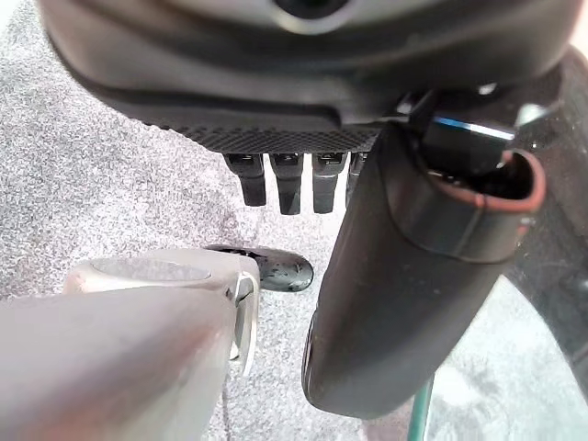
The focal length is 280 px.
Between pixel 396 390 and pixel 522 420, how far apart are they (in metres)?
0.59

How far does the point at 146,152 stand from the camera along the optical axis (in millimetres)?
482

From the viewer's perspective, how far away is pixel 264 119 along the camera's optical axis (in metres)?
0.06

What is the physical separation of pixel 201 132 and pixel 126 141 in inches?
19.80

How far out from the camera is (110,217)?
1.495 feet

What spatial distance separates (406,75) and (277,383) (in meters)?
0.48

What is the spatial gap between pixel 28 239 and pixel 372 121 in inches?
23.05

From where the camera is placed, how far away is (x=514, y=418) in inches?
18.62

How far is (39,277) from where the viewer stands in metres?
0.43

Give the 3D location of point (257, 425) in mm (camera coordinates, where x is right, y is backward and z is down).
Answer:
(-76, -430, 293)

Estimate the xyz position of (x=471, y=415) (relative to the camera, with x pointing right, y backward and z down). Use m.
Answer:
(0.273, -0.466, 0.301)

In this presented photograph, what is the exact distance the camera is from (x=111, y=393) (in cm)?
6.4

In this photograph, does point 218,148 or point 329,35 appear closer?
point 329,35

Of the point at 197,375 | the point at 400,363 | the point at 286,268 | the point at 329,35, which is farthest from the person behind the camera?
the point at 286,268

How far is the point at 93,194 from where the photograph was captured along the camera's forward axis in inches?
18.06

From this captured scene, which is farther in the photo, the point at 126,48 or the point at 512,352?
the point at 512,352

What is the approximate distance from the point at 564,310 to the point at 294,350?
36.9 cm

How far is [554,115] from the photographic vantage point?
17.4cm

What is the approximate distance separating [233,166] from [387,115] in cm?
10.5

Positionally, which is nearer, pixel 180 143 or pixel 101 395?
pixel 101 395

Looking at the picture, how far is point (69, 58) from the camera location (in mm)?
49

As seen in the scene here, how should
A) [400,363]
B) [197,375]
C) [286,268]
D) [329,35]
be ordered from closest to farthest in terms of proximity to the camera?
[329,35], [400,363], [197,375], [286,268]

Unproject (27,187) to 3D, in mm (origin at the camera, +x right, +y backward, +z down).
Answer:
(-451, -445, -75)
